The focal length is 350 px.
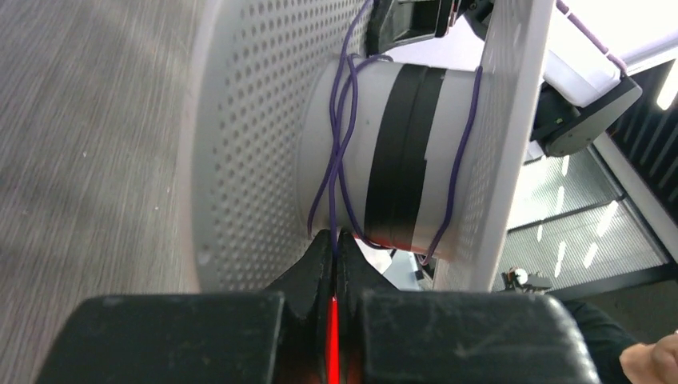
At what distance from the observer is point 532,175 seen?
420.2 cm

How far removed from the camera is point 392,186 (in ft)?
0.42

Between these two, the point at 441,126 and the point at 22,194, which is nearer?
the point at 441,126

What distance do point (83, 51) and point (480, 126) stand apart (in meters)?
0.27

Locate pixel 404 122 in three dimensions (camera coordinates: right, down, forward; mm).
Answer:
(23, -26, 124)

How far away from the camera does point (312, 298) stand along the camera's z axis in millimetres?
73

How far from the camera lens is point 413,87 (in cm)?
12.7

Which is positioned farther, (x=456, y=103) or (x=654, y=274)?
(x=654, y=274)

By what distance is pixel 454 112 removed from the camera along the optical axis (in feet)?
0.40

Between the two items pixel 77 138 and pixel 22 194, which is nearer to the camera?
pixel 22 194

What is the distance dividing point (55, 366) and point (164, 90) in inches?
12.67

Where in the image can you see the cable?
(342, 112)

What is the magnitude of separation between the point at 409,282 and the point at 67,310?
88.9 centimetres

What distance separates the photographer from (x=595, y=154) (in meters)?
3.85

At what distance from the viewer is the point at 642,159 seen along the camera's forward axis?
3220mm

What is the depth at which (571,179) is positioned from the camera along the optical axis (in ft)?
12.93

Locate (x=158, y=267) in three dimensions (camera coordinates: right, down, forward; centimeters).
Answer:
(-12.4, 5.0, 23.5)

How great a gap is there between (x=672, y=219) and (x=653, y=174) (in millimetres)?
418
